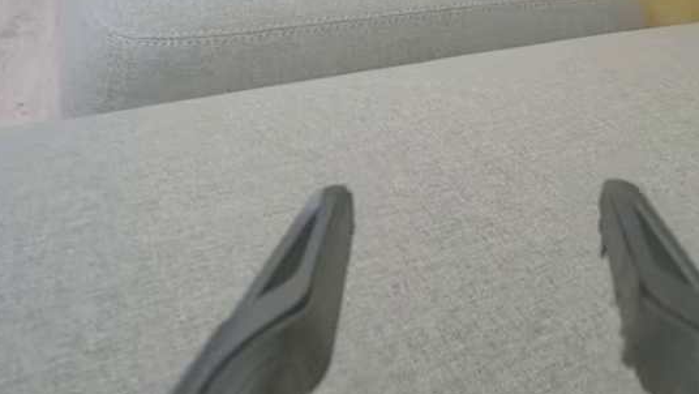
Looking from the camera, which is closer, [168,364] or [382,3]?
[168,364]

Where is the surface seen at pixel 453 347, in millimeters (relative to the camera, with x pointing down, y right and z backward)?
(43, 30, -184)

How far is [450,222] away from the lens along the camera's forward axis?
22.8 centimetres

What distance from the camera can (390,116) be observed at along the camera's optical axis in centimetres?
30.0

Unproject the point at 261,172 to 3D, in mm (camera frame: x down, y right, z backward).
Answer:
(-10, -34, -262)

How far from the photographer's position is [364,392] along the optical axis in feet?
0.574

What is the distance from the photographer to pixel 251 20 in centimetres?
52.4

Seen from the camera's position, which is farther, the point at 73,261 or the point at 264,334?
the point at 73,261

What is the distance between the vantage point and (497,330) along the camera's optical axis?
187mm

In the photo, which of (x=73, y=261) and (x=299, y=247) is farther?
(x=73, y=261)

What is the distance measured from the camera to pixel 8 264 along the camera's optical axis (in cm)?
22.6

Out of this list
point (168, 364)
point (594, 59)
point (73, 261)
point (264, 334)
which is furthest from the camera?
point (594, 59)

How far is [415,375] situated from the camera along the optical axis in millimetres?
177

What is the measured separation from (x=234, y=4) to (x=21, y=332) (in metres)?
0.383

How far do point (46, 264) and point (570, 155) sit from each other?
196mm

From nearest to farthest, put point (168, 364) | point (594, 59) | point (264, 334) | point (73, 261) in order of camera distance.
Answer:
point (264, 334), point (168, 364), point (73, 261), point (594, 59)

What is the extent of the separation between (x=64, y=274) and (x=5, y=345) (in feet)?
0.094

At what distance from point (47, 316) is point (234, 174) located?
84 mm

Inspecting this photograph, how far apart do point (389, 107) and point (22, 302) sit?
16.8 cm

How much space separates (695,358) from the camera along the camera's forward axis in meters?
0.068

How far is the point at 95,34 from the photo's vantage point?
0.535 m

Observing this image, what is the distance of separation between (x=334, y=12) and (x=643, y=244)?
486 millimetres

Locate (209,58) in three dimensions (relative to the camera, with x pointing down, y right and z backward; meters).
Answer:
(-0.108, -0.106, -0.511)
